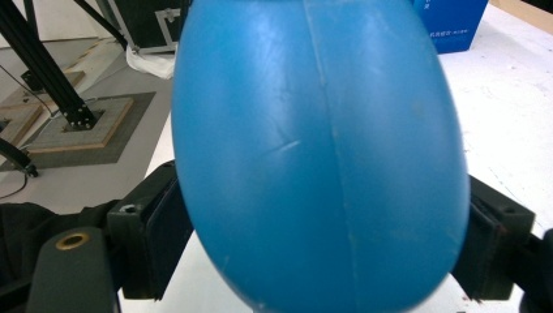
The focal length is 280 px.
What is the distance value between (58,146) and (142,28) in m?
0.89

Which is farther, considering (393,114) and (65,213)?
(65,213)

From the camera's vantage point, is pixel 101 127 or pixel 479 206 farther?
pixel 101 127

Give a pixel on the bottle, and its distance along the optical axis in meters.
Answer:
[318, 142], 0.045 meters

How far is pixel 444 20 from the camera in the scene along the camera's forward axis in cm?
33.7

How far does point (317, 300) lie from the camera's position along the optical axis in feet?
0.16

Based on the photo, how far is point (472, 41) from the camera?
0.38 meters

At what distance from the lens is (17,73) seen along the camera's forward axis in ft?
5.91

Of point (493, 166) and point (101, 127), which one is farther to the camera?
point (101, 127)

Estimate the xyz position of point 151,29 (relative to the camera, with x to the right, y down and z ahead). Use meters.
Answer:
(-0.778, -0.807, 1.775)

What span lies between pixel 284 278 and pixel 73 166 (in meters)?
1.56

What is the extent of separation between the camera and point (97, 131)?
1426 mm

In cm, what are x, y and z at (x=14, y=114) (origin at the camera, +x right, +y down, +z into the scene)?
(-149.3, -24.8, 161.3)

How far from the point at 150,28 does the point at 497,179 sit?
6.574 ft

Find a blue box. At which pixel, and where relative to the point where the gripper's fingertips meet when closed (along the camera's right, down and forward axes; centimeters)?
[453,22], offset (20.6, -17.1, 22.7)

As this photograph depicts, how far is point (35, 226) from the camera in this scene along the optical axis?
1.131 ft

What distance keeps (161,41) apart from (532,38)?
1906 millimetres

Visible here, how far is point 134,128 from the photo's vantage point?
145.6 cm

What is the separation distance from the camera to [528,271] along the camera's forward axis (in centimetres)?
6.2
